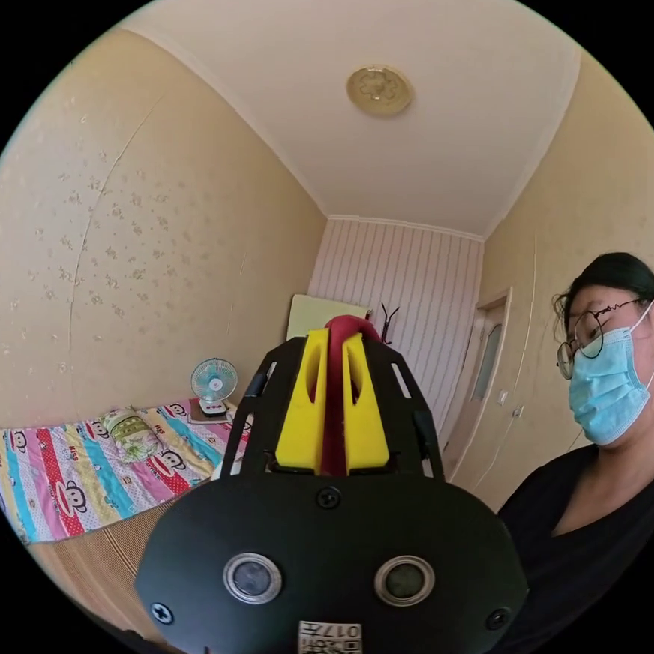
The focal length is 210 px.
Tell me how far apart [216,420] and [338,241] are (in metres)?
2.953

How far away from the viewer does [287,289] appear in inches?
116.97

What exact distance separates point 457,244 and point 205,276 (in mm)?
3331

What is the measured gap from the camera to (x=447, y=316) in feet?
9.108

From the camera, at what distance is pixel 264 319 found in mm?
2700

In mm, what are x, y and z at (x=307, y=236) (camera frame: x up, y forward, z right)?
(1352, 3013, -297)

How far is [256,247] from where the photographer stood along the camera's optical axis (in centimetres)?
226.8

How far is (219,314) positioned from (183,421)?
1117 mm

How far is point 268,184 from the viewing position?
2.086 m

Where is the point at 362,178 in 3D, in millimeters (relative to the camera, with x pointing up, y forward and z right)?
(1802, 2189, 407)

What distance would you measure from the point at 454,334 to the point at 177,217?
355.5 centimetres

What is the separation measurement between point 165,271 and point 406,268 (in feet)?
9.685

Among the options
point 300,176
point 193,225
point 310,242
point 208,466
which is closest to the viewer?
point 208,466

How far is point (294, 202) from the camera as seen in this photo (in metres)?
2.551

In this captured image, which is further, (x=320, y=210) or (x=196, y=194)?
(x=320, y=210)

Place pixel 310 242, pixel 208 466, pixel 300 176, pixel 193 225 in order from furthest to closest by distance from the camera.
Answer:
1. pixel 310 242
2. pixel 300 176
3. pixel 193 225
4. pixel 208 466

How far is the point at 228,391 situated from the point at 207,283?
1054mm

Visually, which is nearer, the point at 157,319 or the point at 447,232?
the point at 157,319

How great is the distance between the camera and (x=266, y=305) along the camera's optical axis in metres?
2.683

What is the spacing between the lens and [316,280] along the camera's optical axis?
131.62 inches

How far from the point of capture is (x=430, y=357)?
2.867 m

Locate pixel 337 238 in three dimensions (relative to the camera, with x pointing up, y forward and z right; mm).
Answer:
(1430, 3241, 150)
